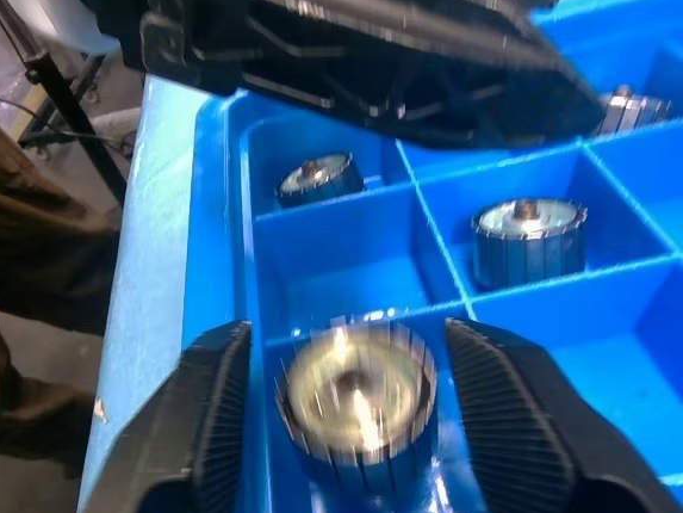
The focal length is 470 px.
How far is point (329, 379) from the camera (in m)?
0.111
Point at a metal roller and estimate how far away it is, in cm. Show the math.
Pixel: (358, 391)
Opposite edges: (355, 328), (359, 495)
Span in the image = sqrt((359 - 355)**2 + (495 - 328)**2) = 167 px
Physical span ~ 3.9 cm
Distance = focal length * physical span / span in the image = 470 * 3.9 / 167 = 11.0 cm
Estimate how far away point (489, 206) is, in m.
0.160
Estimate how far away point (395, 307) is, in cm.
16.4
